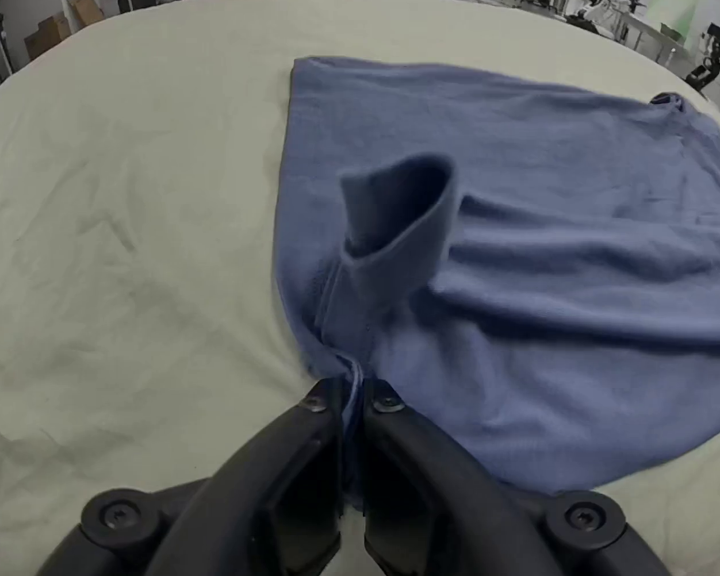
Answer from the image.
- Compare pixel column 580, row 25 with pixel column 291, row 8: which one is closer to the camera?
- Pixel column 291, row 8.
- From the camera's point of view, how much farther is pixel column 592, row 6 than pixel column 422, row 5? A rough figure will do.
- About 2022 mm.
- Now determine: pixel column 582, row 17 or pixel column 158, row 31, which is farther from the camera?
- Pixel column 582, row 17.
